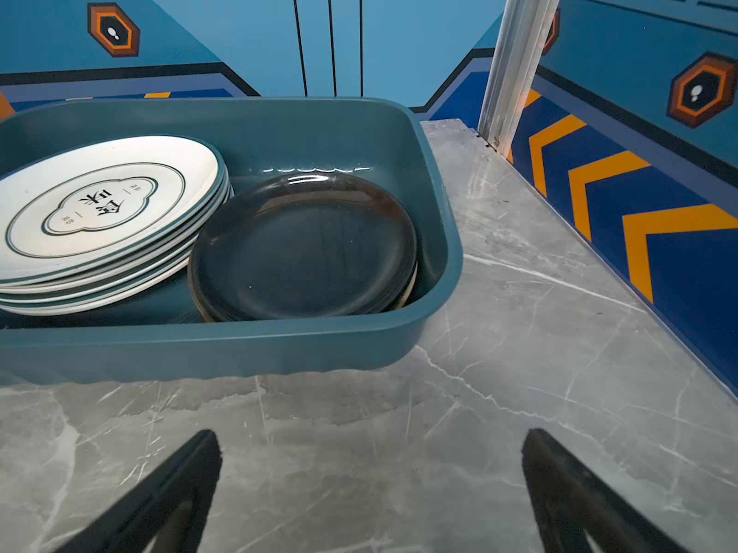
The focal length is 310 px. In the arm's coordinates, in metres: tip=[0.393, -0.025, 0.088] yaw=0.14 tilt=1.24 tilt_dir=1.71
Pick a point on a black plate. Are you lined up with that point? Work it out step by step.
Black plate: at (307, 248)
Spot straight below the gripper: (366, 501)
Error right in the image ≈ -0.044 m
Error up in the image ≈ 0.142 m
Image right, in the arm's axes = (cos(yaw), sin(yaw)) = (cos(0.14), sin(0.14)) = (0.990, 0.140)
Image up, in the arm's axes = (-sin(yaw), cos(yaw)) = (-0.140, 0.990)
Move = error right · image right + error up · image up = -0.044 · (0.990, 0.140) + 0.142 · (-0.140, 0.990) = (-0.063, 0.134) m
New position = tip + move = (0.393, -0.025) + (-0.063, 0.134) = (0.330, 0.109) m
Length of the move = √((-0.063)² + 0.134²) = 0.148 m
Lined up (within 0.02 m)? 0.148 ≥ 0.02, so no
